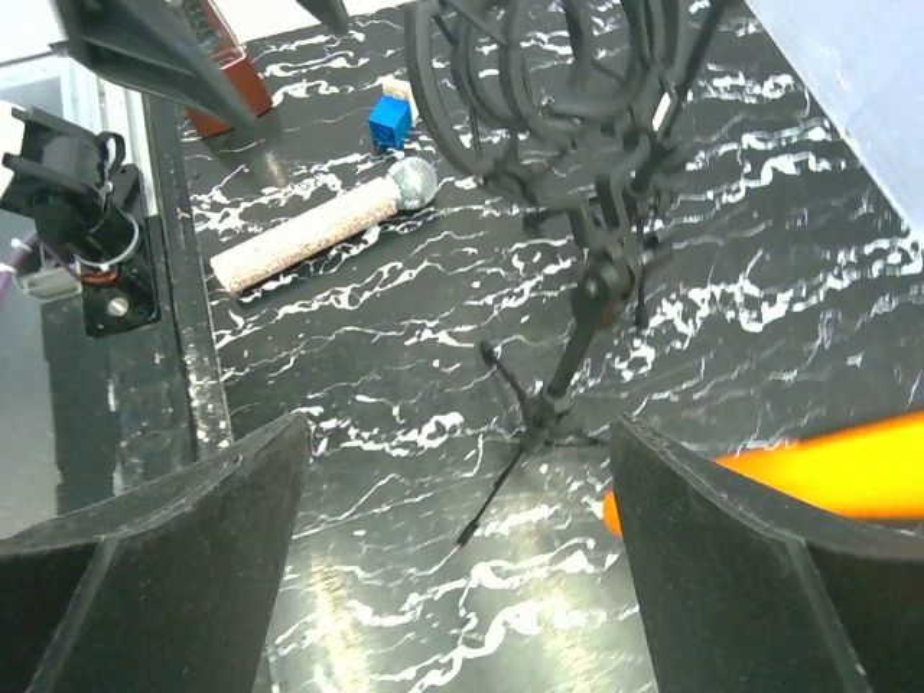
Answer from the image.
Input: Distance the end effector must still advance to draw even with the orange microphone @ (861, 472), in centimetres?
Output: 1.2 centimetres ahead.
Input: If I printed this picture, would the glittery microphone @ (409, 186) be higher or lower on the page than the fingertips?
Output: In the picture, the glittery microphone @ (409, 186) appears higher than the fingertips.
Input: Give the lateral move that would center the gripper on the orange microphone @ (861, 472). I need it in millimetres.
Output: 139 millimetres to the right.
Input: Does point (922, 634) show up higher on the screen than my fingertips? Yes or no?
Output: No.
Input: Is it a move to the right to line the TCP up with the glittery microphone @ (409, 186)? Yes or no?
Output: No
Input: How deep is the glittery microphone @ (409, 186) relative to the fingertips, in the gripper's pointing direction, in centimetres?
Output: 40.0 centimetres.
